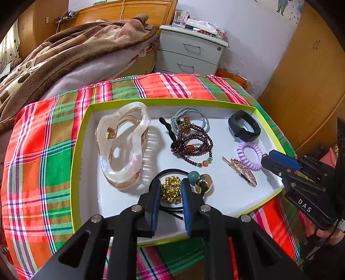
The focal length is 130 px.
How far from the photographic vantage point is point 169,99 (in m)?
0.168

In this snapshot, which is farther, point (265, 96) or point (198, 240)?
point (265, 96)

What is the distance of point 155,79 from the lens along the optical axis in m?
0.232

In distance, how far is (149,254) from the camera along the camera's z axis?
0.283 ft

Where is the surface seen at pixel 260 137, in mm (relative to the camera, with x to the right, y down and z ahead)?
(165, -7, 209)

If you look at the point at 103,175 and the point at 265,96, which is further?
the point at 265,96

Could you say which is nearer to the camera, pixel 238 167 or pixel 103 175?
pixel 103 175

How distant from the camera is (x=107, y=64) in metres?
0.387

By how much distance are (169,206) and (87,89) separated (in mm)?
234

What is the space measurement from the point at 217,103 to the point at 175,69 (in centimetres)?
69.9

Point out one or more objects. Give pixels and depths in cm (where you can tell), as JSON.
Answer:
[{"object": "brown blanket", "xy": [74, 53], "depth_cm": 29.8}, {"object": "lilac spiral tie", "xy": [250, 155]}, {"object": "teal bead", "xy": [193, 177], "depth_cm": 12.8}, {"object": "dark beaded bracelet", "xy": [193, 146]}, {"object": "black fitness band", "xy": [244, 127]}, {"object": "white nightstand", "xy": [189, 53], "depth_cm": 67.2}]

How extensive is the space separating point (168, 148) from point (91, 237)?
12.4cm

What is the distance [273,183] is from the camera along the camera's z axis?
157mm

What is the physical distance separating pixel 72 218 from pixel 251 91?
1503mm

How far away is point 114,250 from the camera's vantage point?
0.040m

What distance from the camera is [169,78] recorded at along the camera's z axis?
24.9 cm

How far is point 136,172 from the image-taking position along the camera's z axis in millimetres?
100

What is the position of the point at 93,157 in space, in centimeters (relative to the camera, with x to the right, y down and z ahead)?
(-8.7, 1.9, 12.8)
